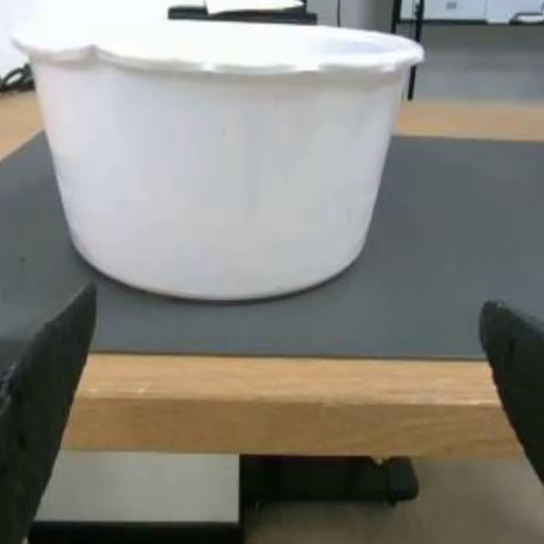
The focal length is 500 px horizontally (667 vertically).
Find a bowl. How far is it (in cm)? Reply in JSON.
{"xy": [217, 161], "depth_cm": 23.1}
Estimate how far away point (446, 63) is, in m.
2.955
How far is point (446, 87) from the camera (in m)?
2.986
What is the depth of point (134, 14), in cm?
77.2
